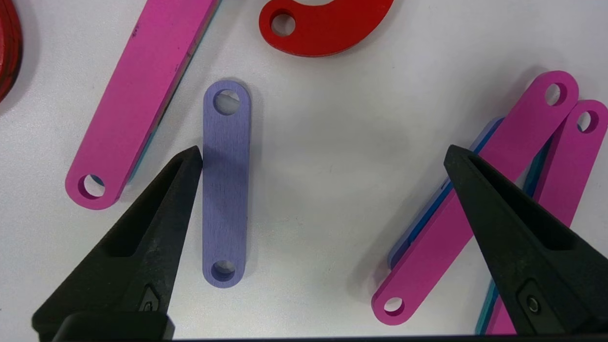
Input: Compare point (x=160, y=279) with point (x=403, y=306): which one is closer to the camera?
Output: Point (x=160, y=279).
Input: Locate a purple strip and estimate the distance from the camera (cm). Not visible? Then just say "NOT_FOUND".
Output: (x=226, y=183), 12.7 cm
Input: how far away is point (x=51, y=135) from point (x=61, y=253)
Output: 5.1 cm.
